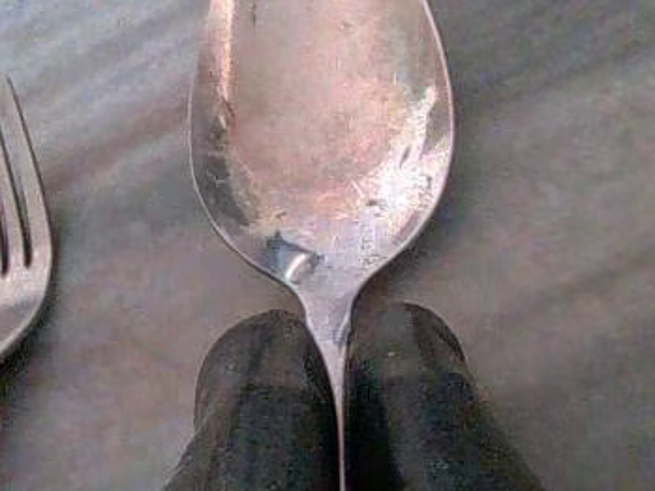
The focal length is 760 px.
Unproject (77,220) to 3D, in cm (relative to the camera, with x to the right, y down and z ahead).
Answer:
(-4.6, -0.5, 13.7)

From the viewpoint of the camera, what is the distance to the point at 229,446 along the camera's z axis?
0.068 m

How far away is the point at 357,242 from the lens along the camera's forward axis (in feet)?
0.370

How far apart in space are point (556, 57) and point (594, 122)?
14mm

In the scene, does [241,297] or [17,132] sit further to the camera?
[17,132]

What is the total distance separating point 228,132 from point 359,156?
2.1cm

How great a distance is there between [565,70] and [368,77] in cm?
2.9

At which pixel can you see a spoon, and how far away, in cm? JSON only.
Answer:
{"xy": [321, 96], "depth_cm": 11.8}

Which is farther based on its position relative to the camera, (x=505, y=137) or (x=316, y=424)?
(x=505, y=137)

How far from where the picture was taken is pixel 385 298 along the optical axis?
0.360 feet

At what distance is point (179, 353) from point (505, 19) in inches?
2.89

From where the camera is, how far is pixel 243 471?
0.210 ft

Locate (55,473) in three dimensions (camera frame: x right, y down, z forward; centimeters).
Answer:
(-4.1, 3.4, 10.8)

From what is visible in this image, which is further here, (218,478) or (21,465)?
(21,465)

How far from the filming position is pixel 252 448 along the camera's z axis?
2.65 inches

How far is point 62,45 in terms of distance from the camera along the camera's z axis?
17.3 centimetres

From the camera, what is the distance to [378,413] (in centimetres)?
8.2

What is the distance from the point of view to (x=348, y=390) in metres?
0.097
